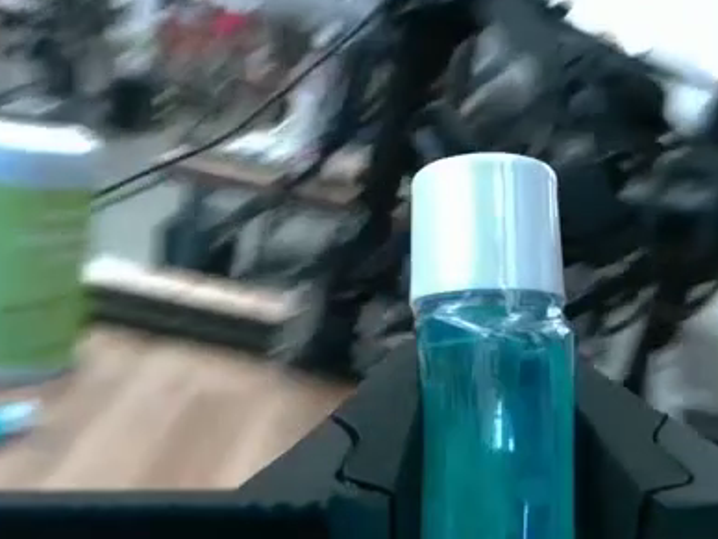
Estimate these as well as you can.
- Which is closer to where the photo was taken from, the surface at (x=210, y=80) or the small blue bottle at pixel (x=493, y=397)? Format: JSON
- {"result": "small blue bottle at pixel (x=493, y=397)"}
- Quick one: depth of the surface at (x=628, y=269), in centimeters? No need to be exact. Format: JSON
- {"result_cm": 32}
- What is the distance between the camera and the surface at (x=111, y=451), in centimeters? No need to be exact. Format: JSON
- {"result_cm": 51}
